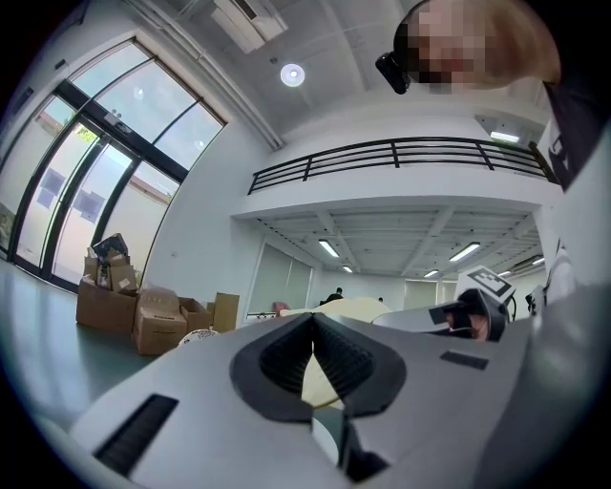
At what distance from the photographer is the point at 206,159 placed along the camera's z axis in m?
2.317

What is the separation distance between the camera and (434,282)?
199.44 inches

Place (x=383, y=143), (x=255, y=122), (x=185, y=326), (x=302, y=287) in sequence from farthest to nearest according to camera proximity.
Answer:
1. (x=302, y=287)
2. (x=255, y=122)
3. (x=383, y=143)
4. (x=185, y=326)

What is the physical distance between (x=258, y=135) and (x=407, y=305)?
8.180 m

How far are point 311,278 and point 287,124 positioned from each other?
5.899 metres

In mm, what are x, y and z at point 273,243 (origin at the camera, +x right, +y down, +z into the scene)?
(-993, -26, 4169)

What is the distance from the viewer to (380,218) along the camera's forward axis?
2.323 m

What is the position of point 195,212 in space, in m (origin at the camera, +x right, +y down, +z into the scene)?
(-2.058, -0.579, 2.234)

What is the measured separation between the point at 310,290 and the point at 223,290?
4.287m

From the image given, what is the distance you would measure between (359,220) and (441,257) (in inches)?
123.68

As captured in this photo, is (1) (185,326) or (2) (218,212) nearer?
(1) (185,326)

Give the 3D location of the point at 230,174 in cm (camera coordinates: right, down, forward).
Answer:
(-170.5, -155.1, 280.8)

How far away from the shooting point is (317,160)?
245.1 cm

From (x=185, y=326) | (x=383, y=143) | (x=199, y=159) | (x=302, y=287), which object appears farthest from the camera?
(x=302, y=287)

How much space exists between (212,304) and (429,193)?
151.48 inches

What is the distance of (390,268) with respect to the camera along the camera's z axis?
17.305 ft

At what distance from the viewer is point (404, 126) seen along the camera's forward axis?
2.055 metres

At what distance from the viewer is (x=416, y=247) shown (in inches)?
119.87

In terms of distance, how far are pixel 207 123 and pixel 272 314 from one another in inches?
208.40

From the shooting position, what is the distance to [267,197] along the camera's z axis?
246.5 cm

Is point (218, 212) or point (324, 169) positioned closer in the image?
point (324, 169)

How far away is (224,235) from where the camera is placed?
2795mm

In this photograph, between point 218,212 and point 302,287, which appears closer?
point 218,212
